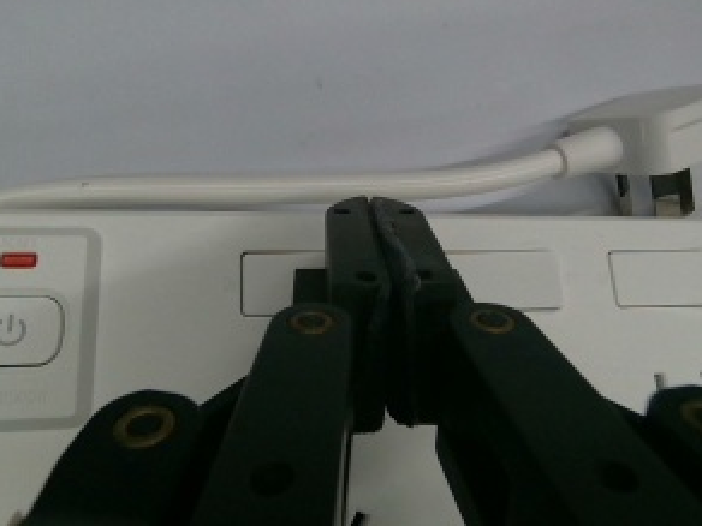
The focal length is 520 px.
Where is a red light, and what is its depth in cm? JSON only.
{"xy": [18, 260], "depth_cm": 10.3}
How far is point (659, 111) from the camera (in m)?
0.130
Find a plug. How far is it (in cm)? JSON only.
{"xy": [679, 123], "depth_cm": 12.9}
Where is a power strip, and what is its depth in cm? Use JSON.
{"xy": [87, 306], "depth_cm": 10.4}
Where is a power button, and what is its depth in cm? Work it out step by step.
Location: (10, 327)
Edges: (10, 296), (10, 366)
Size in pixels = 366 - 296 = 70 px
Real size ≈ 1.3 cm
Depth = focal length * real size / size in pixels = 520 * 1.3 / 70 = 9.7 cm
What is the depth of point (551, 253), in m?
0.125
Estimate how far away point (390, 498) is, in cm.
10.6
